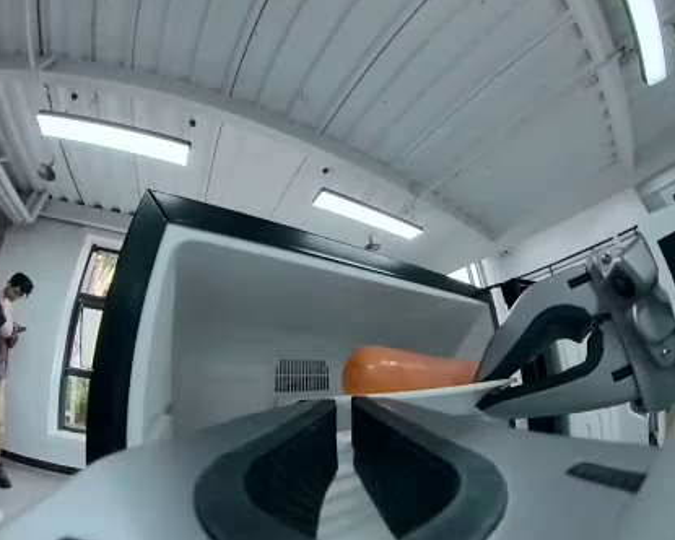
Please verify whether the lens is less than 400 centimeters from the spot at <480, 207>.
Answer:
Yes.
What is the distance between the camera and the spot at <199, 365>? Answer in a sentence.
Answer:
In camera coordinates, the spot at <199, 365> has a depth of 26 centimeters.
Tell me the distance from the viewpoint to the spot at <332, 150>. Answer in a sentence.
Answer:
The spot at <332, 150> is at a depth of 177 centimeters.
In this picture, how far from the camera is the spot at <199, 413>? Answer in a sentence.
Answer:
The range from the camera to the spot at <199, 413> is 24 centimeters.
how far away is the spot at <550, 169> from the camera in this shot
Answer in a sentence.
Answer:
The spot at <550, 169> appears at a camera distance of 201 centimeters.
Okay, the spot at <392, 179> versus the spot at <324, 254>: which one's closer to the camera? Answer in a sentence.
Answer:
Comparing how far the spot at <392, 179> and the spot at <324, 254> are from the camera, the nearer is the spot at <324, 254>.
